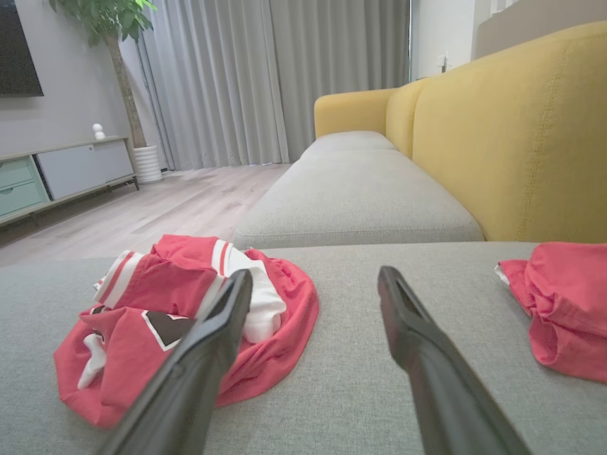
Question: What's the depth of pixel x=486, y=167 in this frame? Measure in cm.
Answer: 66.0

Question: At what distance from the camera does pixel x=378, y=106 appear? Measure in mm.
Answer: 2607

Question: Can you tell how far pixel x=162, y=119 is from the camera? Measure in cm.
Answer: 378.5

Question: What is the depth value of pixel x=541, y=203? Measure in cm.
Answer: 53.3

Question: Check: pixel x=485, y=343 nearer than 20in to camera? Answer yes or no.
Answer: yes

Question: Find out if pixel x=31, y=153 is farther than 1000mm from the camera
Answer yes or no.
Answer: yes

